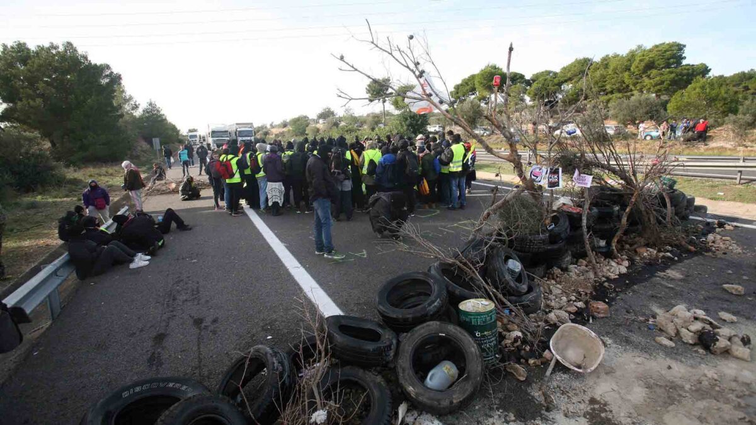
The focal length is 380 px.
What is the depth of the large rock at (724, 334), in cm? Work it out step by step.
Edge pixels: (714, 329), (735, 336)
Physical span ≈ 21.1 cm
Span in the image = √((735 − 714)² + (336 − 329)²) = 22 px
Depth = focal length × physical span ÷ span in the image = 380 × 21.1 ÷ 22 = 364.5 cm
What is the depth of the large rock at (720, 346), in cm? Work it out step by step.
Edge pixels: (713, 353), (727, 340)
Physical span ≈ 18.1 cm
Span in the image = √((727 − 713)² + (353 − 340)²) = 19 px
Depth = focal length × physical span ÷ span in the image = 380 × 18.1 ÷ 19 = 362.0 cm
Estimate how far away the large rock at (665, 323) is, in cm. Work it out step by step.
Edge pixels: (661, 313), (671, 337)
Physical span ≈ 26.8 cm
Span in the image = √((671 − 661)² + (337 − 313)²) = 26 px
Depth = focal length × physical span ÷ span in the image = 380 × 26.8 ÷ 26 = 391.7 cm
